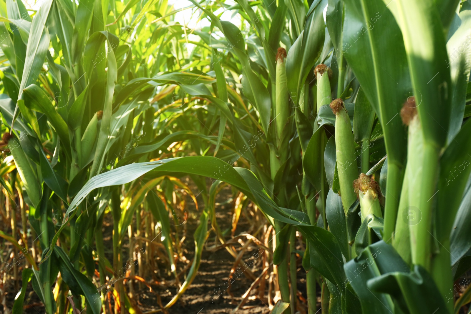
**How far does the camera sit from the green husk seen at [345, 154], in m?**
0.714m

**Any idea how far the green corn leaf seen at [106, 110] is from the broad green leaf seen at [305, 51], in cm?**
53.1cm

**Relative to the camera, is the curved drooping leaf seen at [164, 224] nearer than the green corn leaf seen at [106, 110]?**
no

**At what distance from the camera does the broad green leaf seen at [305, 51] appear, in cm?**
96.2cm

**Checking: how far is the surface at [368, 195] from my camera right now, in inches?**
26.6in

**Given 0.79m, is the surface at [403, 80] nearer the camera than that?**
yes

